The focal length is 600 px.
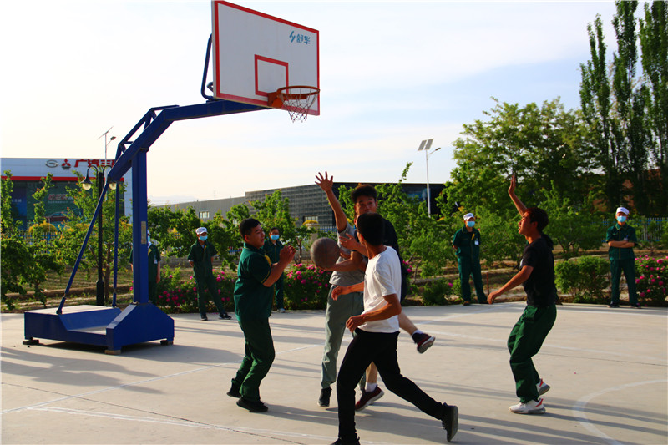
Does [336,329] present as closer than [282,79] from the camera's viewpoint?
Yes

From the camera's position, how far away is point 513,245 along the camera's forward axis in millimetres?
19422

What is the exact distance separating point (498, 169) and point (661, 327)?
27.3 metres

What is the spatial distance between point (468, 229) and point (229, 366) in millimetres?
8658

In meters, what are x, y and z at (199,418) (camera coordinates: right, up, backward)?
(-1.23, -1.79, -5.47)

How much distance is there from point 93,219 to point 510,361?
21.7ft

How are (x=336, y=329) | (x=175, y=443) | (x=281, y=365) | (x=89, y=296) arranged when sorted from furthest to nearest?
(x=89, y=296) → (x=281, y=365) → (x=336, y=329) → (x=175, y=443)

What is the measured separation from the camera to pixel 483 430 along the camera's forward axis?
5129mm

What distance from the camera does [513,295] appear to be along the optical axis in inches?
669

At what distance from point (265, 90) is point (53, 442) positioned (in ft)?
22.3

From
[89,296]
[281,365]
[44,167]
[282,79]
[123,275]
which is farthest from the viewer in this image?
[44,167]

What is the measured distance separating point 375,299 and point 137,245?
5.77m

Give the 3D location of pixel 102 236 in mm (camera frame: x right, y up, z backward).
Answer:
(-6302, -386, -16344)

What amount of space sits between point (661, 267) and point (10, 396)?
42.2ft

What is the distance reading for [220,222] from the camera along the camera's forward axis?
1795 centimetres

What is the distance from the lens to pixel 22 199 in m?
62.4

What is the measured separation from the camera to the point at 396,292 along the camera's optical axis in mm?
4582

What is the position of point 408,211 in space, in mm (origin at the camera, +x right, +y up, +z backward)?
(2208, 321, -17750)

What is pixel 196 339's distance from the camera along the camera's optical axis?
33.1 feet

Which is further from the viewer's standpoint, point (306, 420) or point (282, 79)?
point (282, 79)

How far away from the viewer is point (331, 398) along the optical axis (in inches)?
248

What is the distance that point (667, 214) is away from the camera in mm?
35750
